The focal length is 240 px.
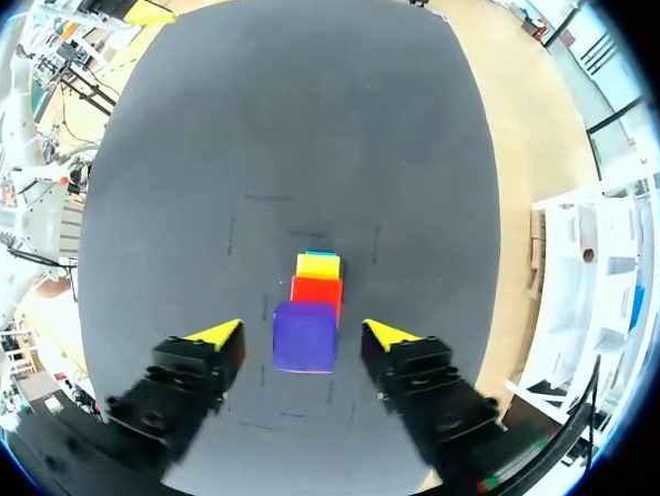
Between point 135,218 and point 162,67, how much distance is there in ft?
1.009

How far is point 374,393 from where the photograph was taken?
0.822 ft

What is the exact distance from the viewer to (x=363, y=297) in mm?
255

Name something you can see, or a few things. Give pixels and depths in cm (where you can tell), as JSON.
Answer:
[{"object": "purple cube", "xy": [303, 337]}, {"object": "red cubes", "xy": [317, 292], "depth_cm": 15.4}]

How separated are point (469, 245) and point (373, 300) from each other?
0.143 m

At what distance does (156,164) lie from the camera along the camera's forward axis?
0.251m

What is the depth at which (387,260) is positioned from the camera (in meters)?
0.257

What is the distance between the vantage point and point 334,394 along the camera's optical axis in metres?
0.249

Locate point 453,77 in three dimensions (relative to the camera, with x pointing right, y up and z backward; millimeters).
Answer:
(213, 278, -271)

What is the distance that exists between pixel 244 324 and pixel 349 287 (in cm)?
12.8

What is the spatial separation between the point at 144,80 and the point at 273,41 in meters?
0.267

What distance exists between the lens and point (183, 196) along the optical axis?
25.1cm

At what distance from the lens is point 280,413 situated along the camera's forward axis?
0.244 metres

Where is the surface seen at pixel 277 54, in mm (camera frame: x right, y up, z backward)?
(-73, 297, -263)

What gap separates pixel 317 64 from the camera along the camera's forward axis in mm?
264
